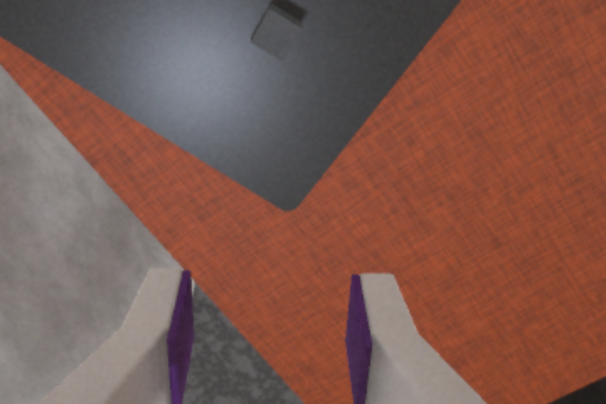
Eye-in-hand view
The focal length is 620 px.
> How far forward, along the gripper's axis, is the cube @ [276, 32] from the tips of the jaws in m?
0.276 metres
